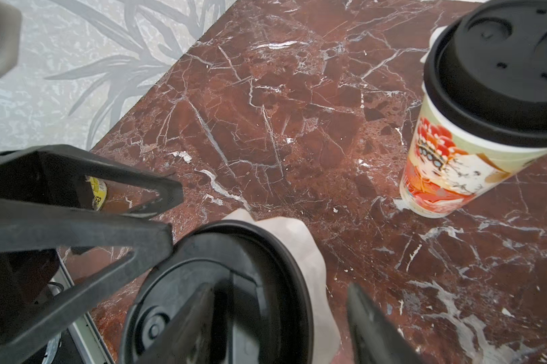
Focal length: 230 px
Depth reading at the black lid seen at (518, 84)? Reply in plain English.

It's 4.2 in away.

Relative to my gripper, is the black lid seen at (518, 84) on the left or the right? Reply in plain English.

Right, as far as I can tell.

